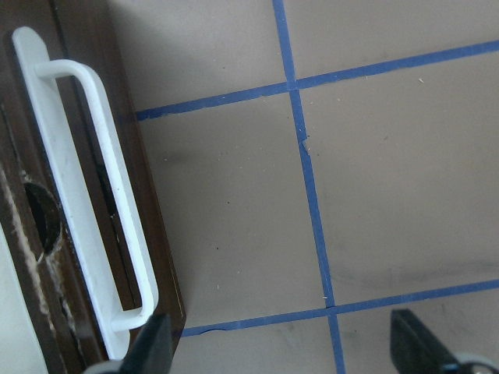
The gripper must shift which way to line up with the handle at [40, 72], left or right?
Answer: Left
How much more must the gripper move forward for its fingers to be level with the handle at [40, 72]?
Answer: 48 millimetres
